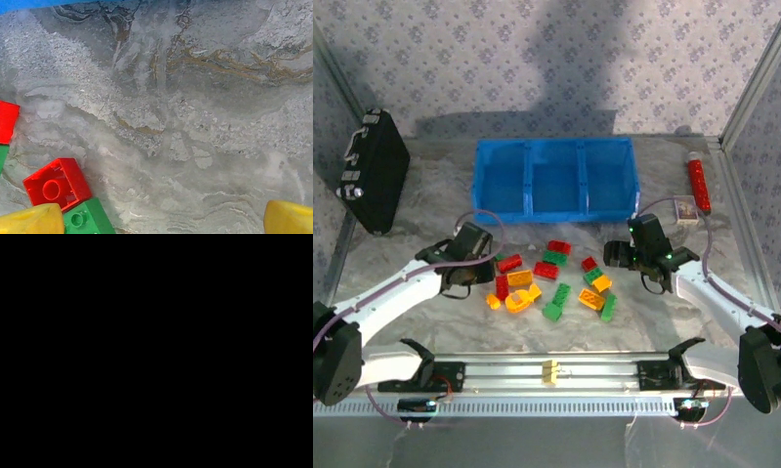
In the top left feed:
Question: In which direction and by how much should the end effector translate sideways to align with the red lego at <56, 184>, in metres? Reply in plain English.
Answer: Something like 0.071 meters to the left.

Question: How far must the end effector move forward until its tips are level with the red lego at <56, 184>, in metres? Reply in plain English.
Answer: About 0.062 meters along the axis.

